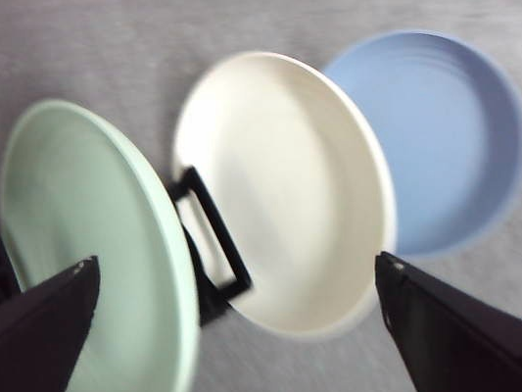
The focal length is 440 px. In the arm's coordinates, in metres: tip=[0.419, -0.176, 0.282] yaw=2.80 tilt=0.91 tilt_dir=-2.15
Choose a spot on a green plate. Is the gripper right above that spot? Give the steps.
Green plate: pixel (99, 198)
Spot straight below the gripper: (174, 348)
Gap right in the picture ≈ -0.047 m
Gap up in the picture ≈ 0.086 m
Picture right, in the arm's axes = (cos(yaw), sin(yaw)) = (cos(2.80), sin(2.80)) = (-0.942, 0.335)
Picture up, in the arm's axes = (-sin(yaw), cos(yaw)) = (-0.335, -0.942)
Move = gap right × picture right + gap up × picture up = -0.047 × (-0.942, 0.335) + 0.086 × (-0.335, -0.942) = (0.015, -0.097) m
Target = tip + move = (0.419, -0.176) + (0.015, -0.097) = (0.434, -0.273) m
Length of the move = √(0.015² + (-0.097)²) = 0.098 m
Lined up (within 0.02 m)? 0.098 ≥ 0.02, so no
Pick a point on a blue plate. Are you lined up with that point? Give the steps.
Blue plate: pixel (443, 139)
Spot straight below the gripper: (174, 348)
Gap right in the picture ≈ 0.229 m
Gap up in the picture ≈ 0.188 m
Picture right, in the arm's axes = (cos(yaw), sin(yaw)) = (cos(2.80), sin(2.80)) = (-0.942, 0.335)
Picture up, in the arm's axes = (-sin(yaw), cos(yaw)) = (-0.335, -0.942)
Move = gap right × picture right + gap up × picture up = 0.229 × (-0.942, 0.335) + 0.188 × (-0.335, -0.942) = (-0.279, -0.100) m
Target = tip + move = (0.419, -0.176) + (-0.279, -0.100) = (0.140, -0.276) m
Length of the move = √((-0.279)² + (-0.100)²) = 0.296 m
Lined up (within 0.02 m)? 0.296 ≥ 0.02, so no
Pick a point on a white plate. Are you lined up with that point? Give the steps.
White plate: pixel (284, 189)
Spot straight below the gripper: (174, 348)
Gap right in the picture ≈ 0.083 m
Gap up in the picture ≈ 0.123 m
Picture right, in the arm's axes = (cos(yaw), sin(yaw)) = (cos(2.80), sin(2.80)) = (-0.942, 0.335)
Picture up, in the arm's axes = (-sin(yaw), cos(yaw)) = (-0.335, -0.942)
Move = gap right × picture right + gap up × picture up = 0.083 × (-0.942, 0.335) + 0.123 × (-0.335, -0.942) = (-0.119, -0.088) m
Target = tip + move = (0.419, -0.176) + (-0.119, -0.088) = (0.300, -0.264) m
Length of the move = √((-0.119)² + (-0.088)²) = 0.148 m
Lined up (within 0.02 m)? 0.148 ≥ 0.02, so no
